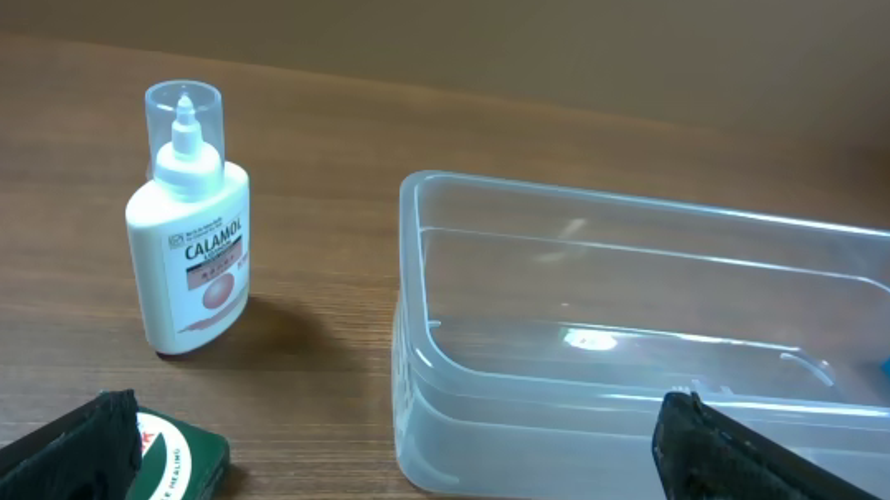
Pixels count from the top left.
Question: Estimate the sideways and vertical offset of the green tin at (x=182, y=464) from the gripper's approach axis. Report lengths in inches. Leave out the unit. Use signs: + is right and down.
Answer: -3.4, 4.1

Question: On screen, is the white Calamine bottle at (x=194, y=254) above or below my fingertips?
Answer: Above.

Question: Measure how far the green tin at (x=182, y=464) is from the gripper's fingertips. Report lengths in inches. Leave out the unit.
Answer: 6.1

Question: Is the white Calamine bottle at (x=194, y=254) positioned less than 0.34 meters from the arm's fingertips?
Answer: Yes.

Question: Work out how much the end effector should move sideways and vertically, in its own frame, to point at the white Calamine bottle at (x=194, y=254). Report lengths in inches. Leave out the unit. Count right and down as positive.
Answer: -3.7, 1.7

